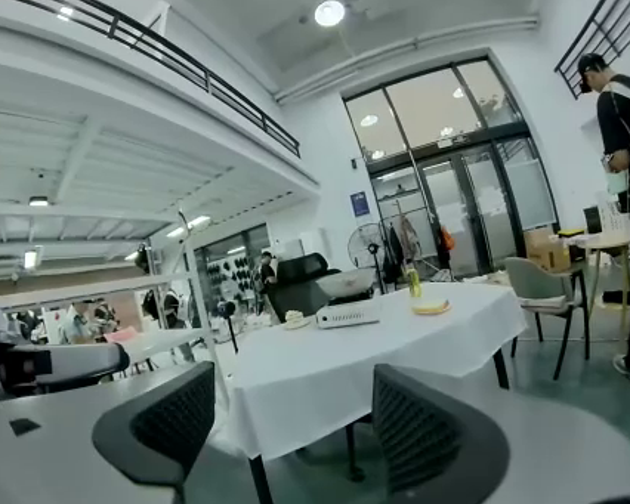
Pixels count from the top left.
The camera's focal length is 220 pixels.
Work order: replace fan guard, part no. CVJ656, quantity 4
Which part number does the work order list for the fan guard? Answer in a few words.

CVJ656

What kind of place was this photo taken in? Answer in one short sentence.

It is a large indoor workshop or office space with high ceilings and an upper level with railings.

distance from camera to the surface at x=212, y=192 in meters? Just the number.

3.31

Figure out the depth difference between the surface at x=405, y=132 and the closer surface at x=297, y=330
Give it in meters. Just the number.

3.17

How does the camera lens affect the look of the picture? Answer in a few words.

Wide-angle, fisheye-like distortion

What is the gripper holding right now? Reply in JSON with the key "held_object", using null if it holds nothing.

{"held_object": null}

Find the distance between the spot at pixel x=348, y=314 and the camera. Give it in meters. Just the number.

0.91

